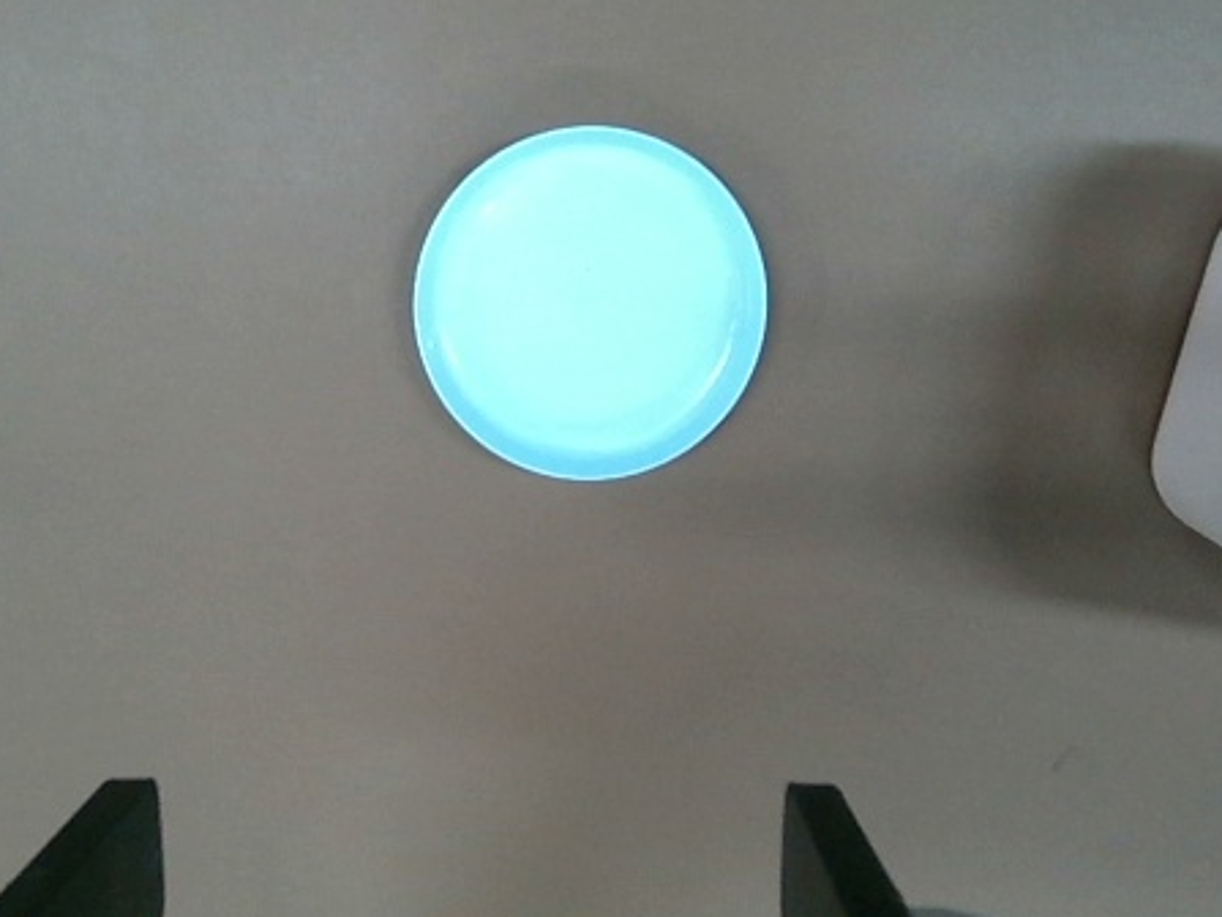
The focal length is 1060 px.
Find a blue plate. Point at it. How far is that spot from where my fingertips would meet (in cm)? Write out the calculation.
Where the fingertips would meet: at (471, 843), depth: about 16.4 cm
Blue plate: at (593, 268), depth: about 56.3 cm
Ahead = object depth - fingertip depth = 56.3 - 16.4 = 39.9 cm
Right of the fingertips: about 4.0 cm
Down from the fingertips: about -15.5 cm
Straight-line distance = sqrt(ahead^2 + right^2 + down^2) = sqrt(39.9^2 + 4.0^2 + (-15.5)^2) = 43.0 cm
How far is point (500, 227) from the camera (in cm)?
55.8
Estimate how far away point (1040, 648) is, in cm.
61.2
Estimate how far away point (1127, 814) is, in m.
0.636
